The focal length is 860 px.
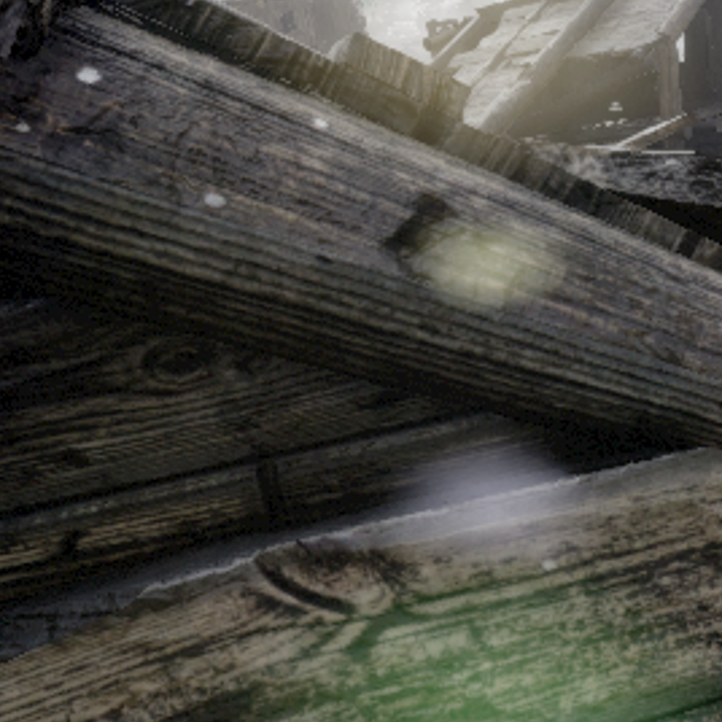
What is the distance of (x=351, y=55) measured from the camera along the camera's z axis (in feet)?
9.49

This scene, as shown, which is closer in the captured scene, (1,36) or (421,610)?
(1,36)

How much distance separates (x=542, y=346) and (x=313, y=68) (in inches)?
19.6

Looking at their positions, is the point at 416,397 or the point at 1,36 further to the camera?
the point at 416,397

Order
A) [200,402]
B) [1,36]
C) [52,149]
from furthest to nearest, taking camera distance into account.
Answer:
[200,402], [52,149], [1,36]

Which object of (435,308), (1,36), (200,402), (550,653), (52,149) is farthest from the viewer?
(550,653)

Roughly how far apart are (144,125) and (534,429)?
682 mm

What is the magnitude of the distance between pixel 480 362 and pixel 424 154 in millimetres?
298

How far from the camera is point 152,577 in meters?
1.24

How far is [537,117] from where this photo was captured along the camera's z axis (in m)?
18.8

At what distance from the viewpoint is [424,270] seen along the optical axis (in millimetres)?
1116

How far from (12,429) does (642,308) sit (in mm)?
870

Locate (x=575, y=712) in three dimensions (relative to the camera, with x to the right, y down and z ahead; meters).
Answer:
(0.34, 0.55, 1.30)

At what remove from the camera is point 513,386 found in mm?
1197

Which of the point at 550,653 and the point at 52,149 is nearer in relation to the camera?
the point at 52,149

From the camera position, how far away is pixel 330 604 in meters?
1.25

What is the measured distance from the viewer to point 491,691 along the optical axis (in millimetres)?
1285

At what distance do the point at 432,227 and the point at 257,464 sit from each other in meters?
0.42

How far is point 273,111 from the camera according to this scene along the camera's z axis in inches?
43.3

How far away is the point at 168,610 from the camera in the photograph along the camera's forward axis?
1.22 meters

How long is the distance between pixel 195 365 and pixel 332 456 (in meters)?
0.23

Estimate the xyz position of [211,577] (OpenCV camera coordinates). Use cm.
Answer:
(-20, 30, 123)

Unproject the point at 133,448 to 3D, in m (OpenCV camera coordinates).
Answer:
(-0.30, 0.12, 1.22)
